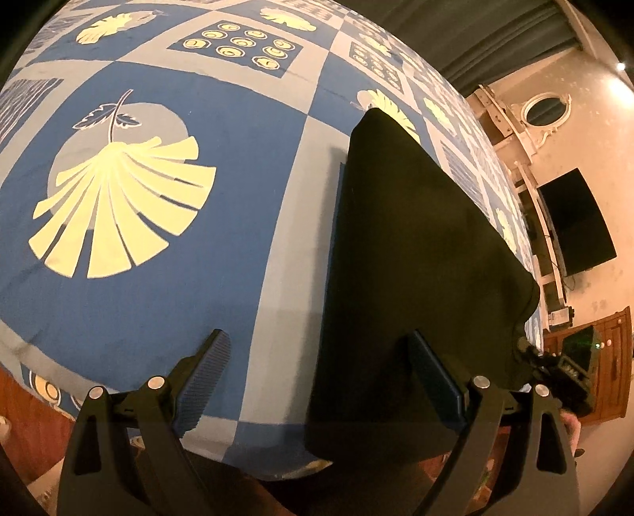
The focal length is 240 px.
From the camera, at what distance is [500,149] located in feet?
5.23

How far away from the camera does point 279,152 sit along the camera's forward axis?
0.16 m

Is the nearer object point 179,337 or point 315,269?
point 179,337

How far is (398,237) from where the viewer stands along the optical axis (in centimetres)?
13.8

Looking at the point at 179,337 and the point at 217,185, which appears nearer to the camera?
the point at 179,337

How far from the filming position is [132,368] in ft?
0.26

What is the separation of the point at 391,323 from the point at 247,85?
0.22 m

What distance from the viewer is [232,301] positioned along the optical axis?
0.12m

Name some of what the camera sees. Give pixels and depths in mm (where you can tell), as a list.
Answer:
- wooden cabinet [610,357]
- dark television [574,222]
- black pants [416,246]: 142 mm
- blue patterned spread [221,131]: 141 mm

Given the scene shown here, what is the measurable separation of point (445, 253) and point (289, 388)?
0.13 meters

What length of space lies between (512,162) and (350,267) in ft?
8.16

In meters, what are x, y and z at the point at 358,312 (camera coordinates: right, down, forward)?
(0.021, 0.024, 0.122)

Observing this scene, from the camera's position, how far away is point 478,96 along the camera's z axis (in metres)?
1.83

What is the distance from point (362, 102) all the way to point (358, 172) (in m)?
0.19

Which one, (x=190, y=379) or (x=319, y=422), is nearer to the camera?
(x=190, y=379)

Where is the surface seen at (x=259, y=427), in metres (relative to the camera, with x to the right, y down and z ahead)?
(-0.030, 0.082, 0.101)

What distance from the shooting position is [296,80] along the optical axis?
207mm

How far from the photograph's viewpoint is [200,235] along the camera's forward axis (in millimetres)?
116
